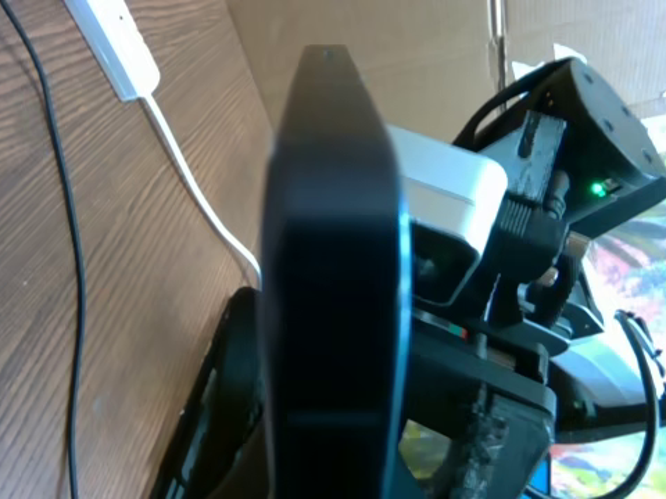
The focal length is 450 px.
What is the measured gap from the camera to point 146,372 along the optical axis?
0.438m

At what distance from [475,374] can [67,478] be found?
13.31 inches

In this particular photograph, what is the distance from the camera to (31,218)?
1.119 feet

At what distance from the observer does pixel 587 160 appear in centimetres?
16.7

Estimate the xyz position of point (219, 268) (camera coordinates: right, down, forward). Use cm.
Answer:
(-15.2, 2.5, 60.9)

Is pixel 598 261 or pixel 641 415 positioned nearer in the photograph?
pixel 641 415

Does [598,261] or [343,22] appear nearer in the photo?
[343,22]

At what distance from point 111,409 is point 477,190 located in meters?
0.390

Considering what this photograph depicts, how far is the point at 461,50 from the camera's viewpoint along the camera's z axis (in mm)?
751

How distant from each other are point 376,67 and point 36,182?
0.599 meters

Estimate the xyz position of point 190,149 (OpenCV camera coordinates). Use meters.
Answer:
(-0.183, -0.129, 0.579)

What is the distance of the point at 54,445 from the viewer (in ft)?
1.087

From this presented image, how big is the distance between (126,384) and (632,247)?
1.045m

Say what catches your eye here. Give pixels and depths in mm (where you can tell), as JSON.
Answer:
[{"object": "black cable", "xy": [79, 277]}, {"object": "cord", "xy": [199, 193]}, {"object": "socket", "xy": [118, 42], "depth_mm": 432}]

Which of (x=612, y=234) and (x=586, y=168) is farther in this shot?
(x=612, y=234)

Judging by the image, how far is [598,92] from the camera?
0.180 m

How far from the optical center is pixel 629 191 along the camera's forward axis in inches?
6.73

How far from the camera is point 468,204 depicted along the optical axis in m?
0.111
